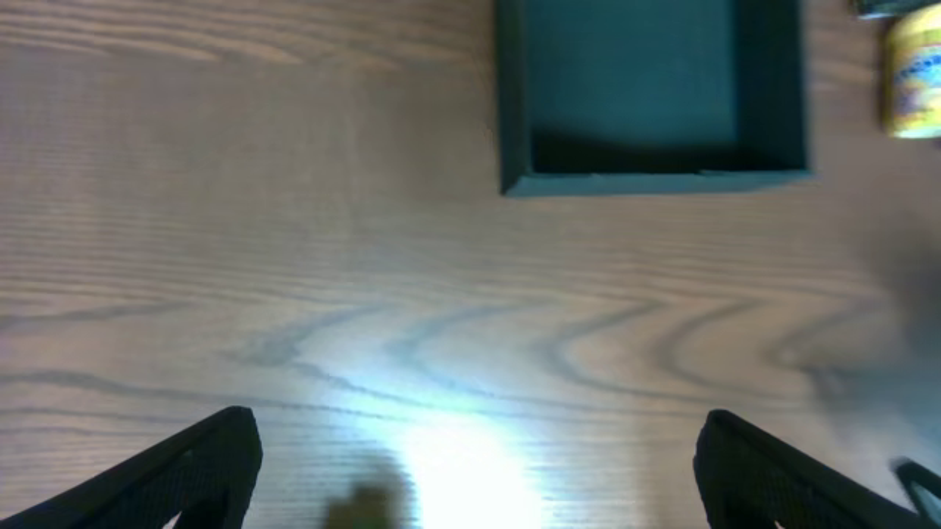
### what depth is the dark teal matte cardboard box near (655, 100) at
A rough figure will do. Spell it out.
three hundred eighty-four millimetres

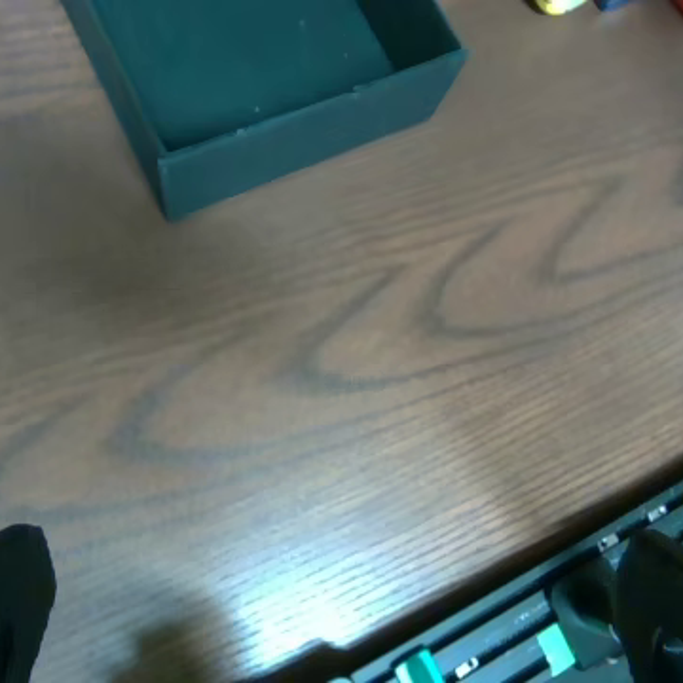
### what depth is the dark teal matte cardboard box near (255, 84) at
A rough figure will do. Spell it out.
four hundred twenty-seven millimetres

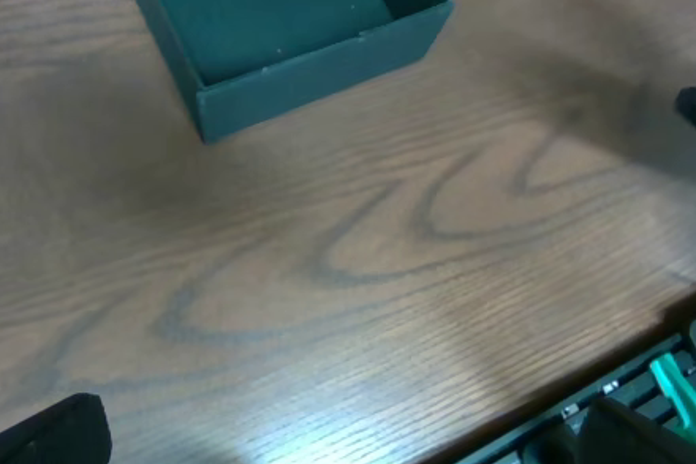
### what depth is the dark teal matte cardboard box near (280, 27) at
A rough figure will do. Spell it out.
four hundred thirty-one millimetres

